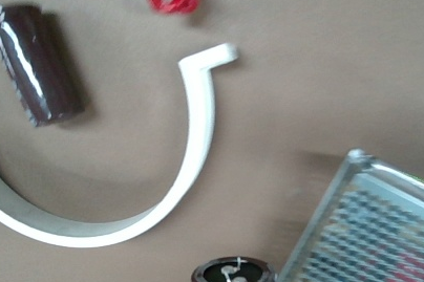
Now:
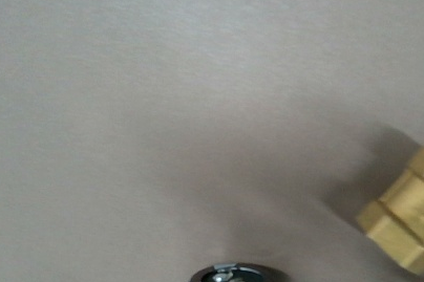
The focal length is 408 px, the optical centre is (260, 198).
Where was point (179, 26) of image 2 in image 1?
out of view
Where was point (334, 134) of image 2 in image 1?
out of view
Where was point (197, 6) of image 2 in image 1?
out of view
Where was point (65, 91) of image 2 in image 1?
out of view
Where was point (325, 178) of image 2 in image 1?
out of view
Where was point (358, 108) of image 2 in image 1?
out of view
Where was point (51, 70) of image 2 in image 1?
out of view
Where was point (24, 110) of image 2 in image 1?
out of view
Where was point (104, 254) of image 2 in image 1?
out of view
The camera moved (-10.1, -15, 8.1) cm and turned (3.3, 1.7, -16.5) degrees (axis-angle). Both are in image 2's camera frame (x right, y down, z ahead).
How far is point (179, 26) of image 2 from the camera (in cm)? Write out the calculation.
Match in image 1: out of view, so can't triangulate
Depth by eye ≈ 13.8 cm
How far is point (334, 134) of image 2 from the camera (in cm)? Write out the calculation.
Match in image 1: out of view, so can't triangulate
Depth by eye ≈ 14.0 cm
